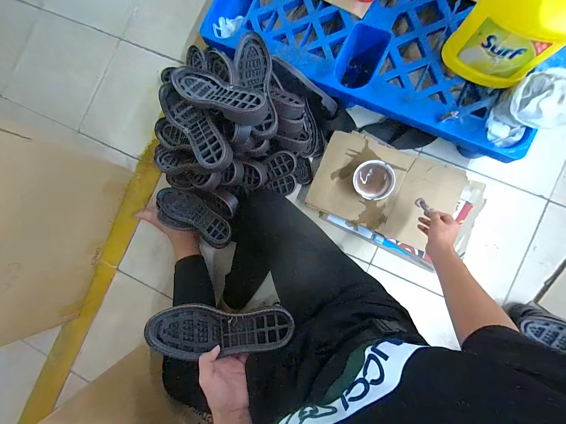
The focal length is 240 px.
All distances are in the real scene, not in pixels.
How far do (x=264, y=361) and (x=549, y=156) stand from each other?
103.7cm

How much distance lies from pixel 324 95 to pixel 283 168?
258 mm

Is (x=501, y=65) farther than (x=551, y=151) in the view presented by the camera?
No

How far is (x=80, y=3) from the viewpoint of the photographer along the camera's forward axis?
0.99 m

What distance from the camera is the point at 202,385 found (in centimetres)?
39.1

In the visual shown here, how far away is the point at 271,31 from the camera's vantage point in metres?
0.73

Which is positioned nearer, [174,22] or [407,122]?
[407,122]

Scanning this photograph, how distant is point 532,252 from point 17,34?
237.1cm

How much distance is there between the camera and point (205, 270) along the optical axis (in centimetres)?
78.8

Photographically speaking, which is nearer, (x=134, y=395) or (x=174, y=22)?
(x=134, y=395)

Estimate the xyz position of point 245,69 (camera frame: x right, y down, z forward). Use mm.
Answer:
(-88, -341, 580)

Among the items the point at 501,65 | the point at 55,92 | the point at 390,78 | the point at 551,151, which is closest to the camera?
the point at 501,65

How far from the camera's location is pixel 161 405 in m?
0.60

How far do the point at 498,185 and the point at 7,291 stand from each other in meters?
1.40

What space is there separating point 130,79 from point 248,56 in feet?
2.08

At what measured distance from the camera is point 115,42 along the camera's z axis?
37.06 inches

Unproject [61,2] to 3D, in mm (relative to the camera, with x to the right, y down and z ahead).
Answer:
(-894, -848, 981)

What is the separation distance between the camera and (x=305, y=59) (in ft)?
2.33

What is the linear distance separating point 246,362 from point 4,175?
2.141 feet

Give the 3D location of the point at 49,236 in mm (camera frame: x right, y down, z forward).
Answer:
(-650, 67, 675)

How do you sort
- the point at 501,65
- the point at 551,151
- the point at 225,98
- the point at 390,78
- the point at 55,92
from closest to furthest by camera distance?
the point at 225,98
the point at 501,65
the point at 390,78
the point at 551,151
the point at 55,92

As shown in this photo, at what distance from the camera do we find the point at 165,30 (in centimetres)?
96.4

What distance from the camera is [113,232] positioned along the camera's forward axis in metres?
0.89
